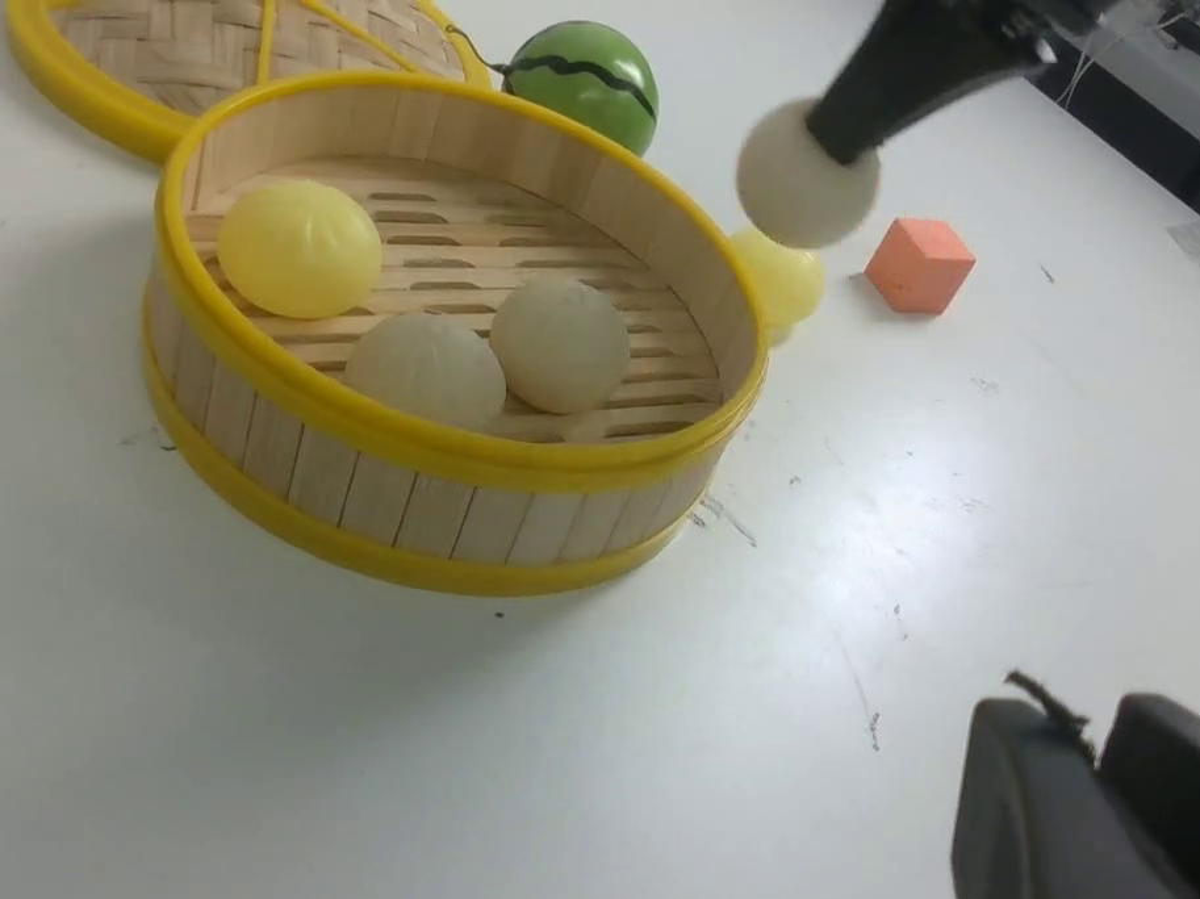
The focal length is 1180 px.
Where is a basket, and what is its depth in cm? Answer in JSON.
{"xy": [507, 199], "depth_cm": 52.0}
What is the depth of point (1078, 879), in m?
0.087
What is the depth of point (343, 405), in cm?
34.6
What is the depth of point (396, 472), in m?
0.356
